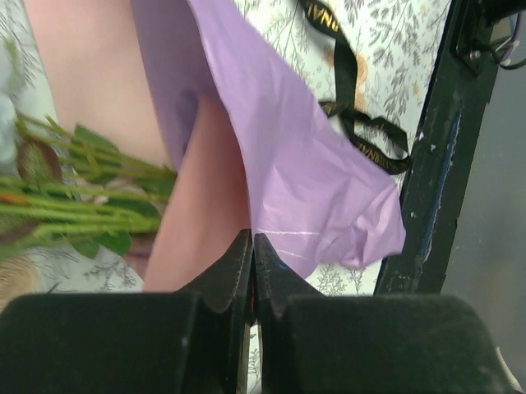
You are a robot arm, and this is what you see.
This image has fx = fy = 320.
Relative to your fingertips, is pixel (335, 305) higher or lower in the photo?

lower

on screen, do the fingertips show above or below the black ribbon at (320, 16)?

below

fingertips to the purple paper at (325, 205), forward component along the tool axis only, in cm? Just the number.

4.2

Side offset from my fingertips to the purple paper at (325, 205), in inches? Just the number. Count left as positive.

-1.7

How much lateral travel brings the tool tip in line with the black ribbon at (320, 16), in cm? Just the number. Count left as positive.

-5.7

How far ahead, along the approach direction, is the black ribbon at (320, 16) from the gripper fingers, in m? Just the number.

0.223

